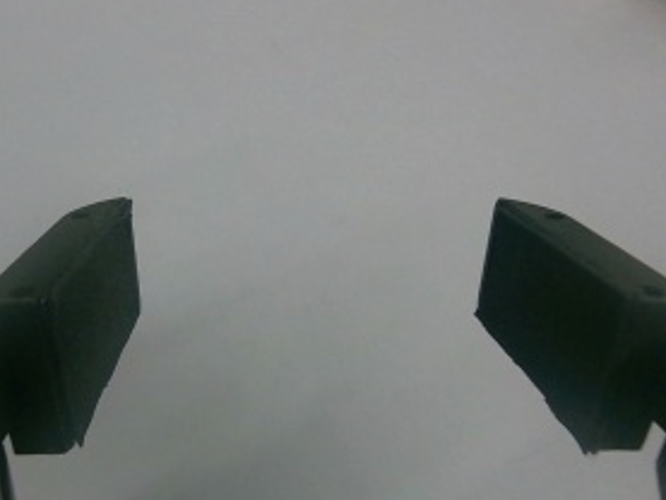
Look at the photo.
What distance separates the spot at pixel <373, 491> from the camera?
Somewhere near 0.151 m.

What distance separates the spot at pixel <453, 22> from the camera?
Somewhere near 0.307 m.

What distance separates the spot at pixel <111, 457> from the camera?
Somewhere near 0.140 m.

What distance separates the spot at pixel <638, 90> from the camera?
Somewhere near 0.300 m.

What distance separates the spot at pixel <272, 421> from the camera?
Somewhere near 0.156 m.

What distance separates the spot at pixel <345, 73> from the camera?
Somewhere near 0.260 m.

